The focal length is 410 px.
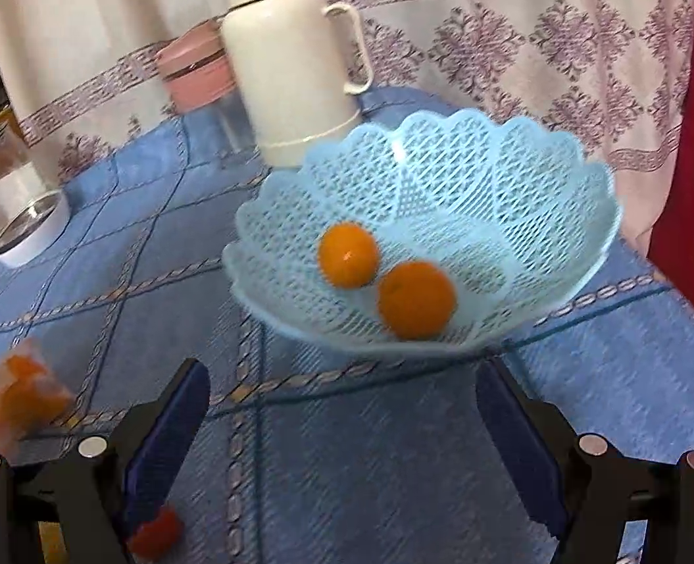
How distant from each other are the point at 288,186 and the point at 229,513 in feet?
0.68

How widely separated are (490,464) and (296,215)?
7.67 inches

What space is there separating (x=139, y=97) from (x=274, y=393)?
0.51 meters

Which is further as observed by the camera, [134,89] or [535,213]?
[134,89]

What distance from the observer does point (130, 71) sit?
46.0 cm

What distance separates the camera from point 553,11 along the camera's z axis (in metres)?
0.49

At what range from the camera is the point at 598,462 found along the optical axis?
0.212ft

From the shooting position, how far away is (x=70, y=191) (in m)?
0.53

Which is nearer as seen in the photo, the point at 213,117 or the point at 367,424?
the point at 367,424

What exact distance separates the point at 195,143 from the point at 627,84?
0.81 metres

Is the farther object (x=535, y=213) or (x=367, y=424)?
(x=535, y=213)

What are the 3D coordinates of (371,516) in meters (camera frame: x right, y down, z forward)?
(0.010, 0.091, 0.138)

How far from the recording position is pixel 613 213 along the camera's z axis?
154 millimetres

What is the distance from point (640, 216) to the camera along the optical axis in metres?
0.77

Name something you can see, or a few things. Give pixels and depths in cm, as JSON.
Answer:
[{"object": "small red fruit", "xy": [156, 532], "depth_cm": 13.0}, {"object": "pale blue lattice basket", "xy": [482, 169], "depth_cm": 26.7}]

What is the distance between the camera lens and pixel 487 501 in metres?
0.13

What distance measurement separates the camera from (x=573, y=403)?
15.0 cm

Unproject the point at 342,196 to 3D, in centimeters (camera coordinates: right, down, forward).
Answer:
(-0.3, -6.2, 28.7)
